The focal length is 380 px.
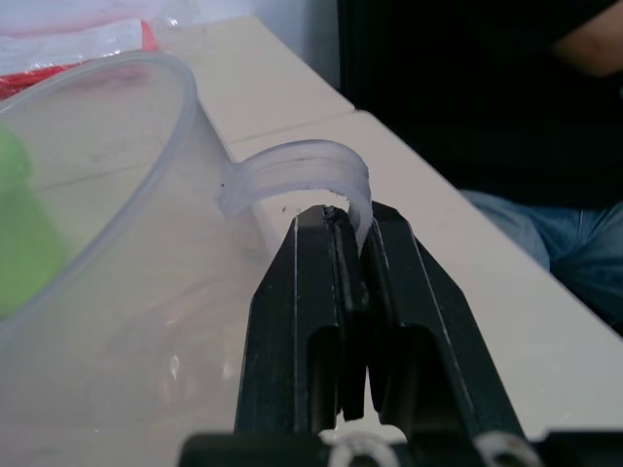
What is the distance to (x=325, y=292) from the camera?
6.0 centimetres

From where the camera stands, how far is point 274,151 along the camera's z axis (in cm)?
7.8

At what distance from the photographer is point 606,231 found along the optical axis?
25.18 inches

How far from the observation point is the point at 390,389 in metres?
0.062

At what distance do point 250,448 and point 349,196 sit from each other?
0.149 ft

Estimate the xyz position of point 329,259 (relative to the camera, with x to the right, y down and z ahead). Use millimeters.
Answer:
(3, 5, 65)

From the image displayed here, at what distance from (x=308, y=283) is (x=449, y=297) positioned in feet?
0.076

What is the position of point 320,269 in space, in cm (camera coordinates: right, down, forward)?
(0.2, 0.6, 6.3)

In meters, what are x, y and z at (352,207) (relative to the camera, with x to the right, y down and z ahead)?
(0.008, -0.005, 0.076)

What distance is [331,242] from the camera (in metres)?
0.069

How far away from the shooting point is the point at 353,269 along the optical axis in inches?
2.59

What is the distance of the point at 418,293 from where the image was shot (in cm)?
6.1

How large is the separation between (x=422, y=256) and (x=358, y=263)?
0.45 inches

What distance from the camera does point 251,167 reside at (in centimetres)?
7.9

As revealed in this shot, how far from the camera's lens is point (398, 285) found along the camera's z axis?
6.1 cm

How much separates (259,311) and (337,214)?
2.7 centimetres
